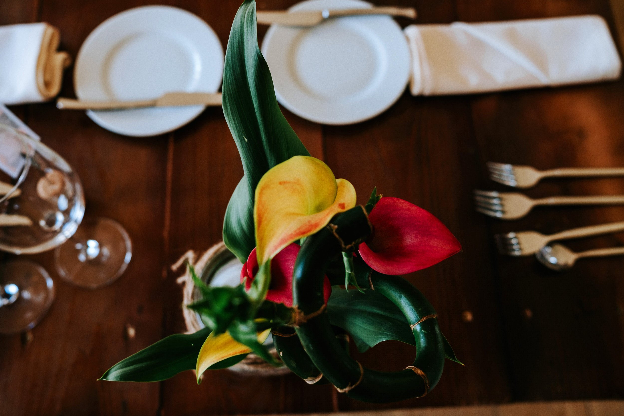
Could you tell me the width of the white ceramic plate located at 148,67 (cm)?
It's about 17 centimeters across.
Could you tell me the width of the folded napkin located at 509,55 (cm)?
It's about 8 centimeters across.
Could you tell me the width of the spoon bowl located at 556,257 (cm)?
It's about 3 centimeters across.
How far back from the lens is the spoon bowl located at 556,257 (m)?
0.49 meters or so.
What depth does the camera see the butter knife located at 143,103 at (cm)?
51 centimeters or so.
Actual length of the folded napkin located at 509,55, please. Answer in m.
0.23 meters, roughly.
